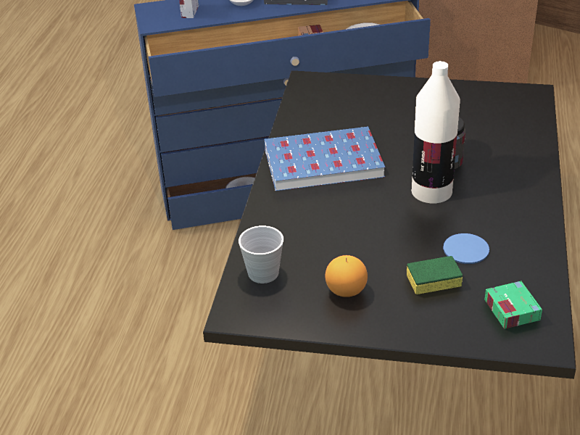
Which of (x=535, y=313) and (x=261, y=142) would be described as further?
(x=261, y=142)

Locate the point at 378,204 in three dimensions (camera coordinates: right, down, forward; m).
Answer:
(0.191, -0.029, 2.071)

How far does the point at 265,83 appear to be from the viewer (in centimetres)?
318.7

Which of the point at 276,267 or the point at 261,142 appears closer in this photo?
the point at 276,267

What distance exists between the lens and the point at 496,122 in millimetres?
2303

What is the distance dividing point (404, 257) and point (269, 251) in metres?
0.289

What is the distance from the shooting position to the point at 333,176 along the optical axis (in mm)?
2125

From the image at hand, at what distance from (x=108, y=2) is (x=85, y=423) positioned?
2732 millimetres

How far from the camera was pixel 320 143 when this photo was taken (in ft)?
7.261

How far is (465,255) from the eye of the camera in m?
1.923

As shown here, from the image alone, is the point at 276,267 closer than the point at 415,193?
Yes

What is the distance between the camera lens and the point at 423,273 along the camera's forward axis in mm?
1846

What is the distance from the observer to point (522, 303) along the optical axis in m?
1.775

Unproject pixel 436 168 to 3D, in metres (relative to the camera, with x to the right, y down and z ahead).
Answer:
(0.304, -0.102, 2.010)

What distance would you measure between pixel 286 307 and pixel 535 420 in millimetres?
1173

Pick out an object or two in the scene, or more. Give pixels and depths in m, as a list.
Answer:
- sponge (434, 275): 1.842 m
- book (323, 158): 2.165 m

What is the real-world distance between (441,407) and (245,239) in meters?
1.115

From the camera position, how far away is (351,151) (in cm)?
218.3
